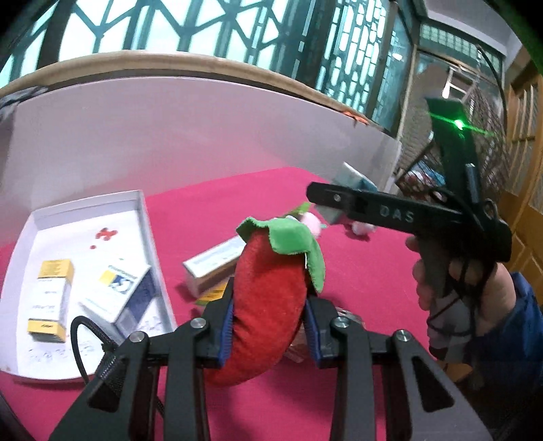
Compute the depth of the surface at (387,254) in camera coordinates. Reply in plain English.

The surface at (387,254) sits about 404 mm away.

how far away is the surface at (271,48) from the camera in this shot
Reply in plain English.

Somewhere near 618 mm.

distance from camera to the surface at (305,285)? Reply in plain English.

I'd estimate 101 mm.

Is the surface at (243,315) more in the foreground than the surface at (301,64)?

Yes.

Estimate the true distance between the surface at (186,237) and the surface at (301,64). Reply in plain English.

Just about 828 mm.

